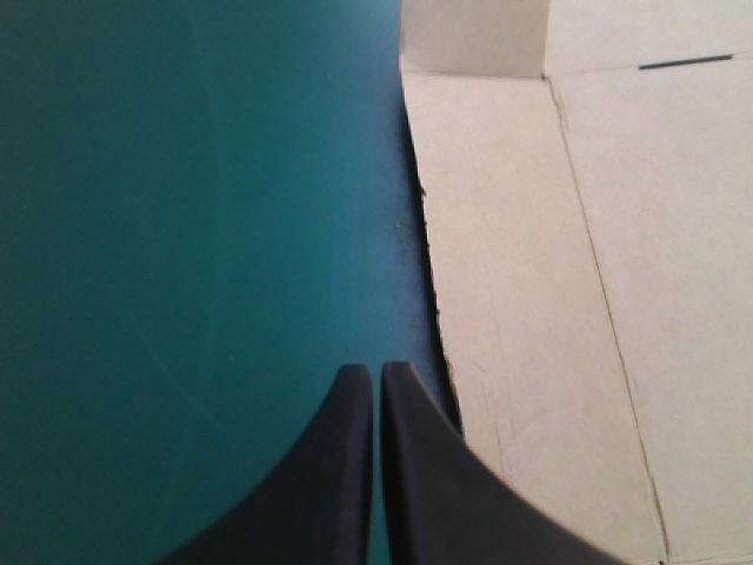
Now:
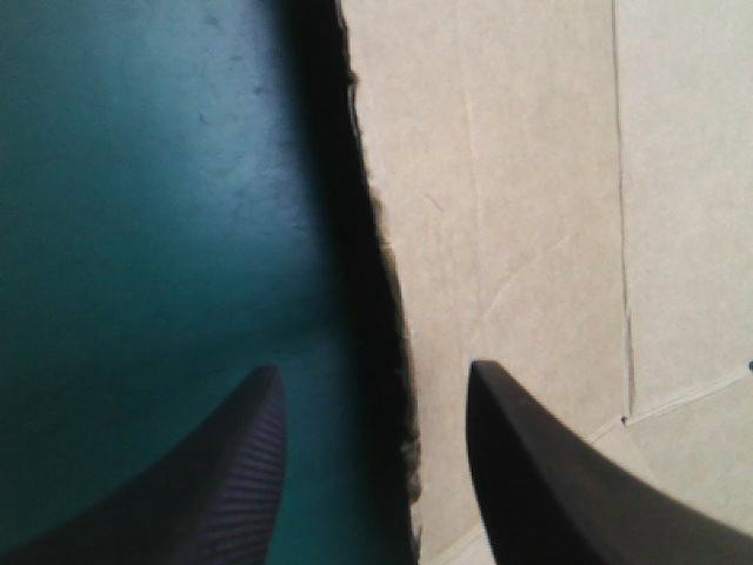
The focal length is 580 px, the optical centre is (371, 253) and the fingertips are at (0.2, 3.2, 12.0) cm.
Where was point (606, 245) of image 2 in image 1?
[617, 419]
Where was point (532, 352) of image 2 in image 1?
[558, 474]
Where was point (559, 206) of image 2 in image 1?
[569, 387]
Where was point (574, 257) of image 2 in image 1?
[588, 421]
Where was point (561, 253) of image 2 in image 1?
[575, 415]
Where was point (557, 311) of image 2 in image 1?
[576, 452]
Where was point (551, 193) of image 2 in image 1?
[561, 378]
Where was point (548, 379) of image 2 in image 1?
[575, 498]
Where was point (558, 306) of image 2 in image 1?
[577, 450]
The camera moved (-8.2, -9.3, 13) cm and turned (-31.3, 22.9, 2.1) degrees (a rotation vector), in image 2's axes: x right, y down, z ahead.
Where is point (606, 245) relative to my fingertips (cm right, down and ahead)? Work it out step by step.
Match in image 1: (617, 419)
Lens distortion: small
With the camera's turn undone = (617, 419) rotated by (31.3, -22.9, -2.1) degrees = (366, 85)
Parallax in x = 366 - 606 = -240 px
Pixels from centre = 366 - 371 = -5 px
Depth = (focal length * move right - pixels from centre * move ahead) / parallax = (580 * (-8.2) - (-5) * 13) / (-240) = (-4756 - (-65)) / (-240) = -4691 / (-240) = 19.5 cm
Right of the camera = (x - centre x) * depth / focal length = (606 - 371) * 19.5 / 580 = 7.9 cm
Down from the camera = (y - centre y) * depth / focal length = (245 - 253) * 19.5 / 580 = -0.3 cm
From the fingertips = (right, down, depth) - fingertips = (7.9, -0.3, 19.5) - (0.2, 3.2, 12.0) = (7.7, -3.5, 7.5) cm
Between the fingers? no
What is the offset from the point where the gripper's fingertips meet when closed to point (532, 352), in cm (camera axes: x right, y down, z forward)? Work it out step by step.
Match in image 1: (558, 474)
Lens distortion: small
With the camera's turn undone = (558, 474) rotated by (31.3, -22.9, -2.1) degrees = (313, 138)
Parallax in x = 313 - 532 = -219 px
Pixels from centre = 313 - 371 = -58 px
Depth = (focal length * move right - pixels from centre * move ahead) / parallax = (580 * (-8.2) - (-58) * 13) / (-219) = (-4756 - (-754)) / (-219) = -4002 / (-219) = 18.3 cm
Right of the camera = (x - centre x) * depth / focal length = (532 - 371) * 18.3 / 580 = 5.1 cm
Down from the camera = (y - centre y) * depth / focal length = (352 - 253) * 18.3 / 580 = 3.1 cm
From the fingertips = (right, down, depth) - fingertips = (5.1, 3.1, 18.3) - (0.2, 3.2, 12.0) = (4.9, -0.1, 6.3) cm
Between the fingers? no
